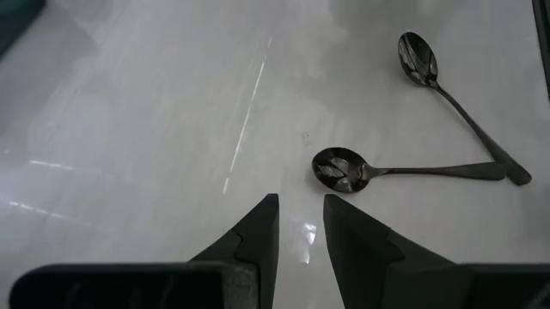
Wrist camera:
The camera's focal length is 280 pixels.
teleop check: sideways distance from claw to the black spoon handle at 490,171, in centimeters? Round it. 18 cm to the right
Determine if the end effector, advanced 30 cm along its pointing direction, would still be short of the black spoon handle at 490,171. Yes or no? no
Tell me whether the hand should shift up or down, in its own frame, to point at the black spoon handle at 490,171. down
